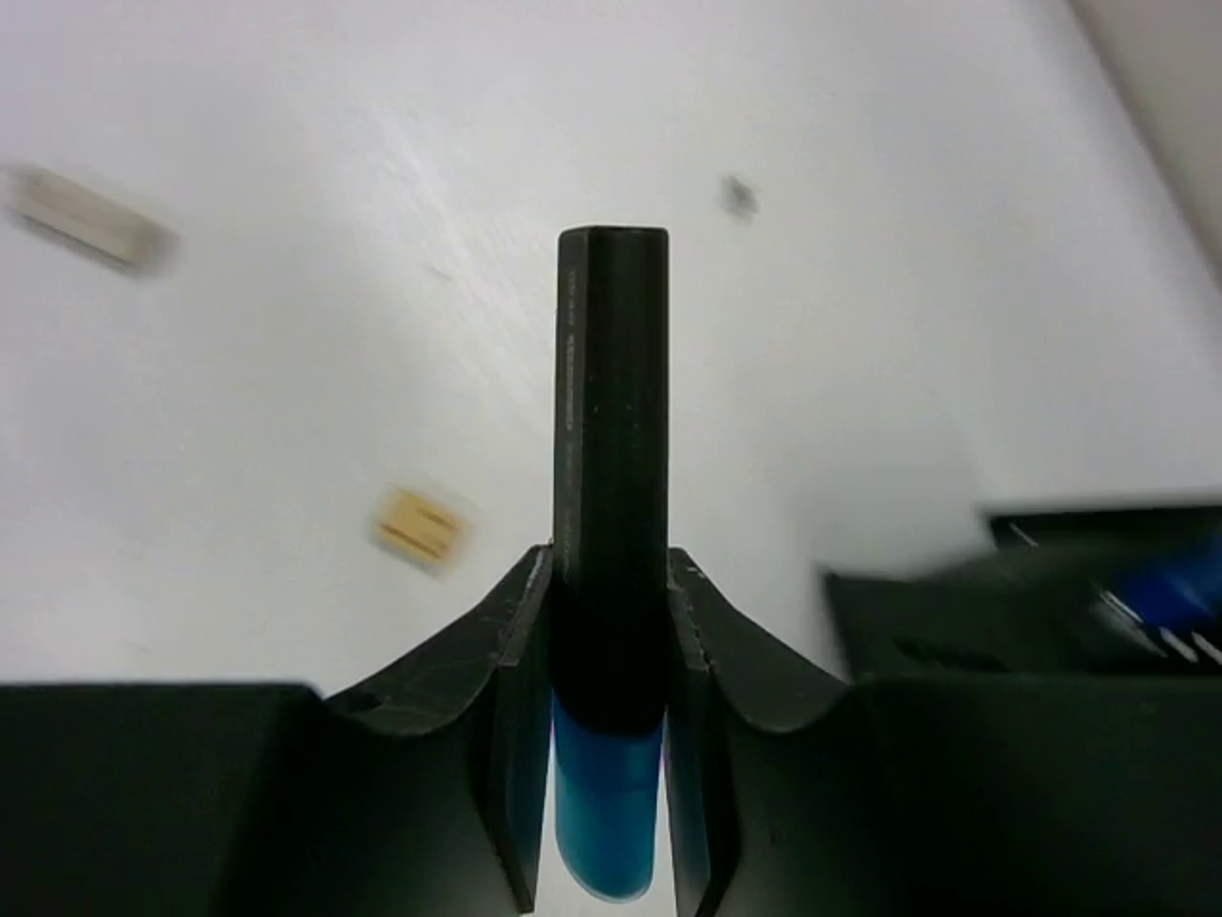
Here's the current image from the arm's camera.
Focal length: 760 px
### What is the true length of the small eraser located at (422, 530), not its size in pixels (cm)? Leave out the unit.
3.3

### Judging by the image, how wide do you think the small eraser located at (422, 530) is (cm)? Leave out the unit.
2.3

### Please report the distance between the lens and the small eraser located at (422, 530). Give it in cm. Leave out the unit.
31.8

